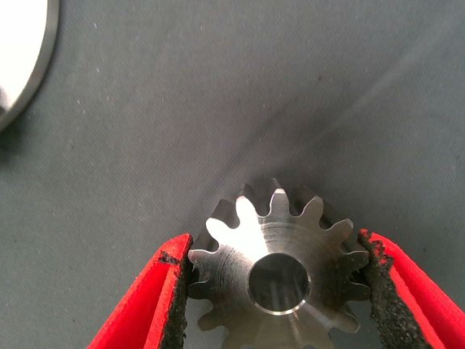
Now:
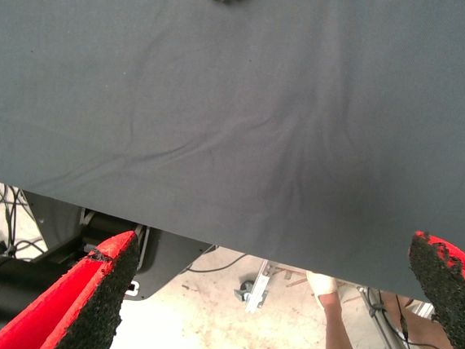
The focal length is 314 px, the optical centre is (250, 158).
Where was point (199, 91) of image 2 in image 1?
out of view
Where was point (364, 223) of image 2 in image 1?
out of view
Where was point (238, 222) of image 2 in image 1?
out of view
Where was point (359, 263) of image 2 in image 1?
out of view
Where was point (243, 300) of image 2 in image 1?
out of view
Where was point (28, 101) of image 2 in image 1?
out of view
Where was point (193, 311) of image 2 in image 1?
out of view
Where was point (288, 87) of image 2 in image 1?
out of view
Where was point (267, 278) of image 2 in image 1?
out of view
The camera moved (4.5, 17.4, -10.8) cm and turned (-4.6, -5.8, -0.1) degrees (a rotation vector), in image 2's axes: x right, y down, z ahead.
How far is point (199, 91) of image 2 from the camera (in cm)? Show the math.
Same point in image 1: out of view, so can't triangulate
Depth by eye ≈ 28.5 cm
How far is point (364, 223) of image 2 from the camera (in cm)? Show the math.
Same point in image 1: out of view, so can't triangulate
Depth by eye ≈ 31.8 cm
